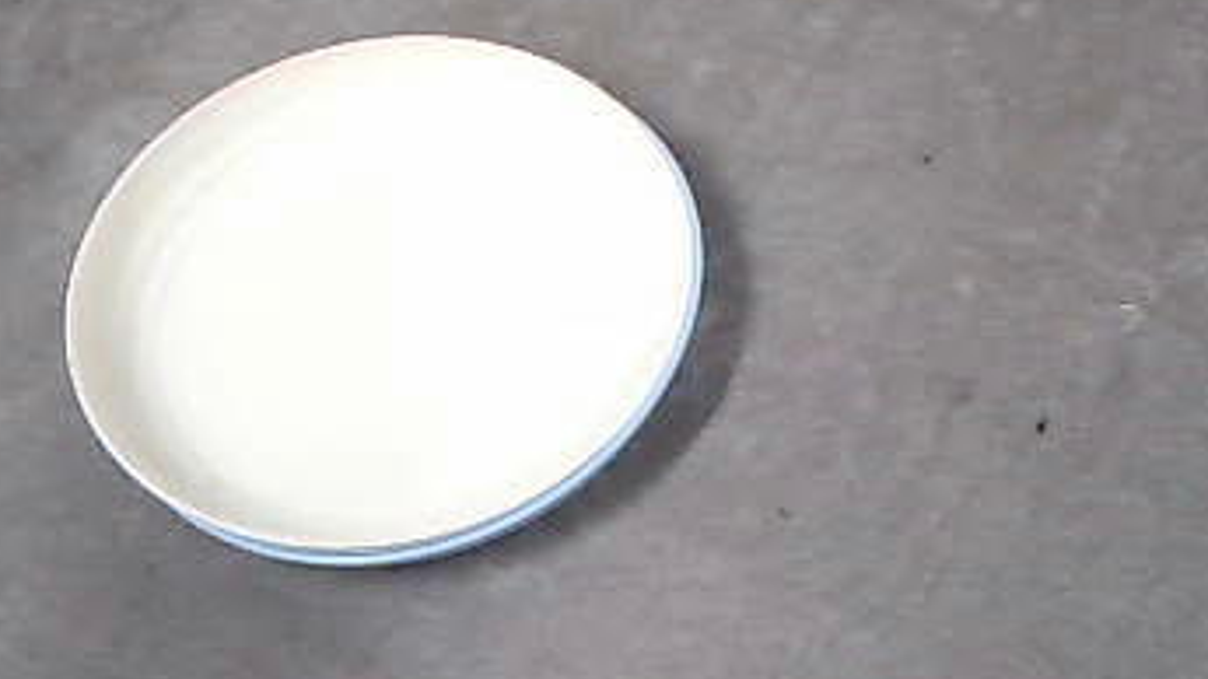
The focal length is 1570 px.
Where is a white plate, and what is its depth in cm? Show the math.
Position in the image: (383, 299)
Opposite edges: (177, 505), (593, 89)
Apparent size = sqrt((593 - 177)**2 + (505 - 89)**2) = 588 px
Real size ~ 19.4 cm
Depth = focal length * real size / apparent size = 1570 * 19.4 / 588 = 51.8 cm
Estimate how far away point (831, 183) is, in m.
0.521
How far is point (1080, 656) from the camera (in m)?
0.422
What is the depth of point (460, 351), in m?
0.506
